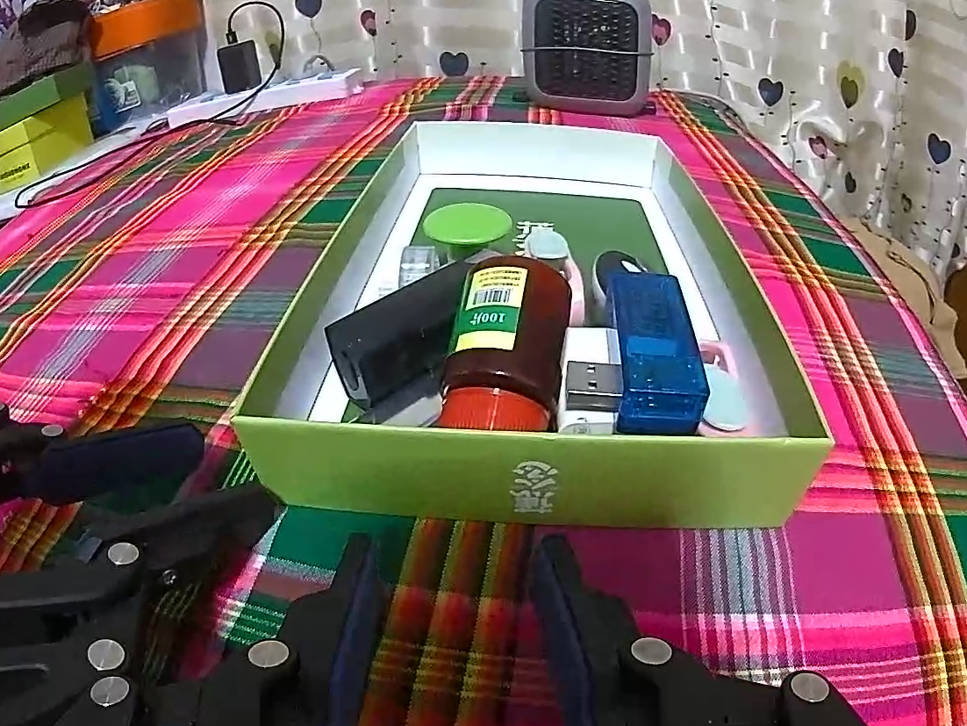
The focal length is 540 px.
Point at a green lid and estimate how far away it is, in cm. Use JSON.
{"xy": [468, 226], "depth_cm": 19.2}
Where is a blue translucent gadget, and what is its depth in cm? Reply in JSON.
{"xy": [663, 369], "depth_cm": 12.5}
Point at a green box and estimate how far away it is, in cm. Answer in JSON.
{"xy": [561, 480], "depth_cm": 12.2}
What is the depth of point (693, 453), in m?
0.110
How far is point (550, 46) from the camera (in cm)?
39.7
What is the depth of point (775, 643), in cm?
10.5
